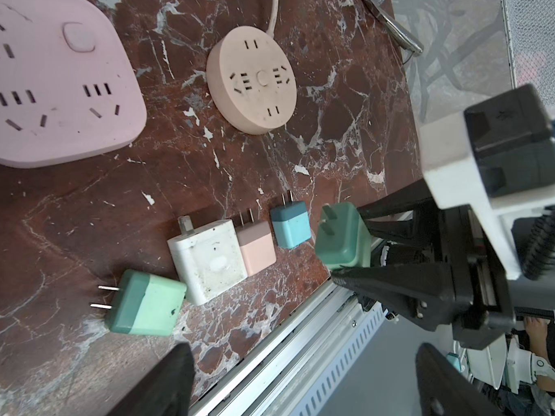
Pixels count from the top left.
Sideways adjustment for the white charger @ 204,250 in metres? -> 0.087 left
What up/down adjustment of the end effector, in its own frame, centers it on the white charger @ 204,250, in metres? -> 0.054 down
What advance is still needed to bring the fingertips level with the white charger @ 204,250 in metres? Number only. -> 0.136
